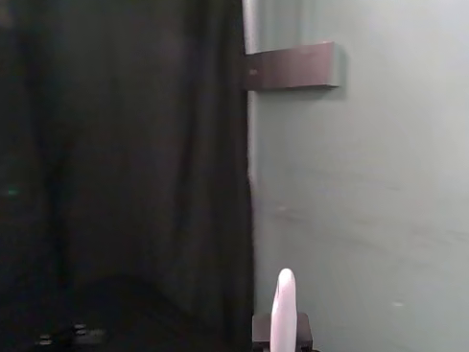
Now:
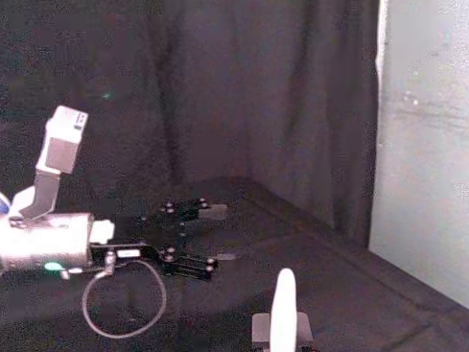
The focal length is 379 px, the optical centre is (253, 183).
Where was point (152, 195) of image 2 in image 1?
[36, 304]
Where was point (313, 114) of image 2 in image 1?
[197, 217]
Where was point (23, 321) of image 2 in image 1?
out of view
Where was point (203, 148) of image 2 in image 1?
[93, 252]
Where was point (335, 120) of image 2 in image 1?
[217, 222]
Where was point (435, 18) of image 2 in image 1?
[290, 145]
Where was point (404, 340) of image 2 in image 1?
out of view
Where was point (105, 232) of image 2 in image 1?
out of view
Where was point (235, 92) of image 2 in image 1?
[125, 200]
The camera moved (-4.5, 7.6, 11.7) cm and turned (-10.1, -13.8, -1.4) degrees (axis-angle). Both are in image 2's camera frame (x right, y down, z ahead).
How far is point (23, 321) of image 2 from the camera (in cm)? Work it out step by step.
Match in image 1: out of view, so can't triangulate
Estimated depth ≈ 46.4 cm
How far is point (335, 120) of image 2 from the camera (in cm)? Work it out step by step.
Match in image 1: (217, 222)
Lens distortion: small
Without the rotation = (217, 222) rotated by (10.1, 13.8, 1.4) degrees = (309, 155)
Disparity in y = 155 - 120 = 35 px
Pixels from centre = 155 - 183 = -28 px
Depth = (focal length * move down - pixels from centre * move ahead) / disparity = (379 * 7.6 - (-28) * 11.7) / 35 = (2880.4 - (-327.6)) / 35 = 3208 / 35 = 91.7 cm
